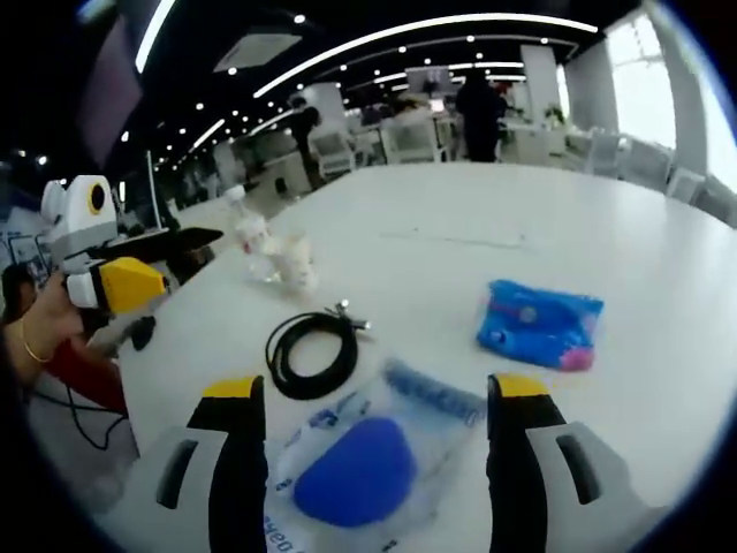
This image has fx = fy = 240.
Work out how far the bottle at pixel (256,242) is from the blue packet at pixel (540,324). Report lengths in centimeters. about 40.9 cm
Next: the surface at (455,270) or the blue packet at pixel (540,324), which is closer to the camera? the blue packet at pixel (540,324)
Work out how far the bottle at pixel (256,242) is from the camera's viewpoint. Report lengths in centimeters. about 36.7 cm
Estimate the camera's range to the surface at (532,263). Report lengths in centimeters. about 29.9 cm
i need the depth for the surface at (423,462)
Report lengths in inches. about 5.3 in
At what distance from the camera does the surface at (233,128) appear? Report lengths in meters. about 3.566 m
